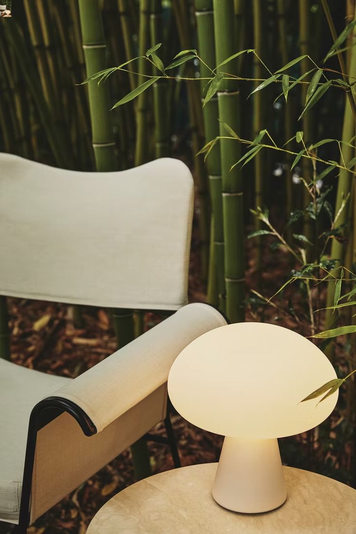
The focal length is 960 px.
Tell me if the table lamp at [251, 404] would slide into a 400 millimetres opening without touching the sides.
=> Yes
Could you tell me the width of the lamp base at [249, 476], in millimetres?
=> 109 millimetres
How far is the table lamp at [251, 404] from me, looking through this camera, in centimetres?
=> 132.9 centimetres
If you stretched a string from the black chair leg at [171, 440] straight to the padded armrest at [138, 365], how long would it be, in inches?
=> 15.5 inches
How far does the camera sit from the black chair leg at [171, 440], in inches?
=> 71.5 inches
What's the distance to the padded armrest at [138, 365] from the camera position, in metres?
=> 1.470 metres
